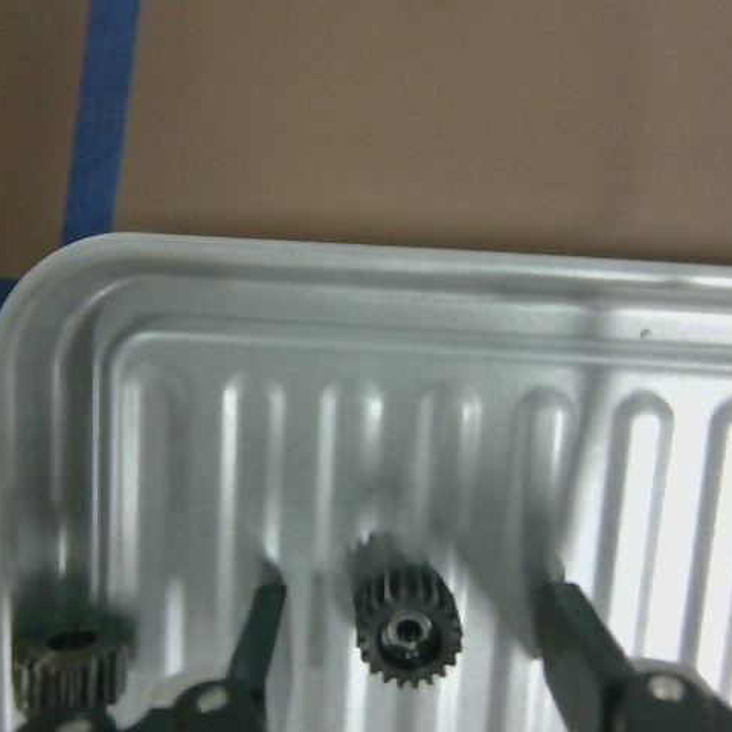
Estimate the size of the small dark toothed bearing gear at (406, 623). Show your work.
True size ≈ 2.2 cm
Opposite edges: (393, 569), (420, 680)
Size in pixels = √((420 − 393)² + (680 − 569)²) = 114 px
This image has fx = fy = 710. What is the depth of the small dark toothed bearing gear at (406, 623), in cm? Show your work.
Distance = focal length × true size / size in pixels = 710 × 2.2 / 114 = 13.7 cm
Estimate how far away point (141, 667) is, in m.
0.15
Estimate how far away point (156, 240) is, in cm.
13.1
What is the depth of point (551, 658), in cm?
14.9
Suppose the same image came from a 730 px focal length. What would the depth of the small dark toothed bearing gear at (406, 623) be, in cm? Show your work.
Distance = focal length × true size / size in pixels = 730 × 2.2 / 114 = 14.1 cm
